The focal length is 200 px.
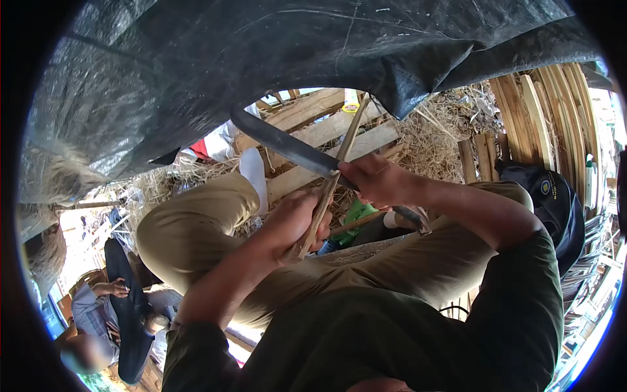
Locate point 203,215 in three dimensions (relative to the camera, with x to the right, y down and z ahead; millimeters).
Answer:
(-260, 45, 366)

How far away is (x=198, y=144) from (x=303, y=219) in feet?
1.958

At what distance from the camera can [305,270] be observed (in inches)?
16.80

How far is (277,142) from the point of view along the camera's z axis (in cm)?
31.0

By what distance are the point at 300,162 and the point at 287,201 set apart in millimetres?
81

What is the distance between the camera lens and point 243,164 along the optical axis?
74.8 cm

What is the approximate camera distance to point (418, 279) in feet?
1.172

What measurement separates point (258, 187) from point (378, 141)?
0.489m

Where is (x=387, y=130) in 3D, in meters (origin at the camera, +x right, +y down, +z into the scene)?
(0.237, -0.248, 0.732)

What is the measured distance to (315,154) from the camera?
31.1 centimetres

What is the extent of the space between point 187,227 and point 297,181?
48.6 cm

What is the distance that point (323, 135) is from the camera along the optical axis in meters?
0.762

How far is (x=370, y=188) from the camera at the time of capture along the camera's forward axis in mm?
274

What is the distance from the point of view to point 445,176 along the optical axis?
1.069 meters

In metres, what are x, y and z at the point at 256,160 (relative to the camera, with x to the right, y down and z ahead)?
(-0.273, -0.130, 0.740)

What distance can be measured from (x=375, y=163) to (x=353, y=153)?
49.0 cm

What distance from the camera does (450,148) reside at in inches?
39.55
